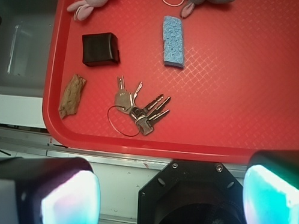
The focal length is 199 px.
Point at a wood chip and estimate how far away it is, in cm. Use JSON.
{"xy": [73, 96], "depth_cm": 30.3}
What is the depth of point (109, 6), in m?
0.32
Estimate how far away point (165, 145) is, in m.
0.29
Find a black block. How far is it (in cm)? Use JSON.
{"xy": [101, 49], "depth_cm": 29.5}
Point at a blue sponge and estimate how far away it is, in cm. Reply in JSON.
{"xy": [173, 41], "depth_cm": 29.6}
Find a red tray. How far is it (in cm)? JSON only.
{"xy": [271, 71], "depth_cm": 30.4}
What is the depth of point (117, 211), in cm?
30.3
